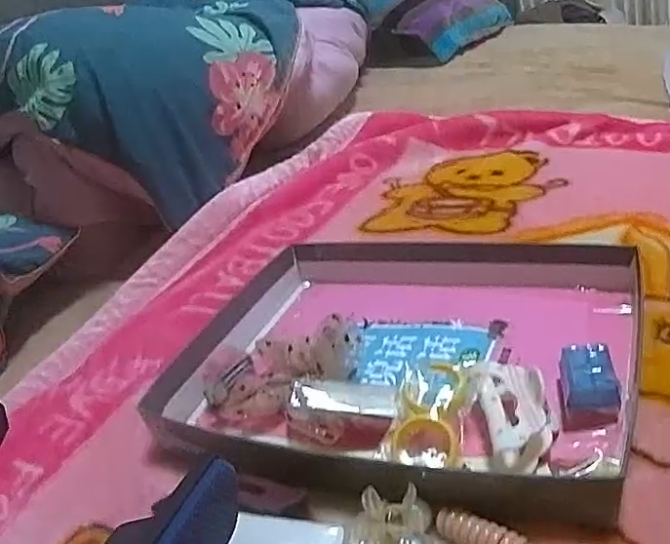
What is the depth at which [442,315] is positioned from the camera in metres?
0.449

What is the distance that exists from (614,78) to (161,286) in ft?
2.779

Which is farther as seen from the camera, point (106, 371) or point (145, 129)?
point (145, 129)

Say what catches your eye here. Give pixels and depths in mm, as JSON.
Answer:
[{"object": "shallow dark box", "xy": [392, 486], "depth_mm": 290}]

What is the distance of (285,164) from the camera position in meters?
0.781

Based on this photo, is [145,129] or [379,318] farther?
[145,129]

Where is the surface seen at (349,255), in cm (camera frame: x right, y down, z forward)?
(1.3, -1.4, 52.1)

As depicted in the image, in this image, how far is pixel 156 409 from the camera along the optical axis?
1.290ft

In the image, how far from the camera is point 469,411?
34.9 centimetres

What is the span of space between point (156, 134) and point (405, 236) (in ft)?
1.002

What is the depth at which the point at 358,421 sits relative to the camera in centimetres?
34.2

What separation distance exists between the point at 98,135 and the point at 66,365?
0.821 feet

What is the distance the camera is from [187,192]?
0.677 m

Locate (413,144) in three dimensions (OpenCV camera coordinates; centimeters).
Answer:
(10.0, -16.9, 77.5)

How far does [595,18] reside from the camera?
220.0 centimetres

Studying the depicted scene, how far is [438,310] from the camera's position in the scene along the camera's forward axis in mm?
456

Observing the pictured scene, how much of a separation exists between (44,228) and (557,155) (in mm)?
615

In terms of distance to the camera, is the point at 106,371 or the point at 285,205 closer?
the point at 106,371
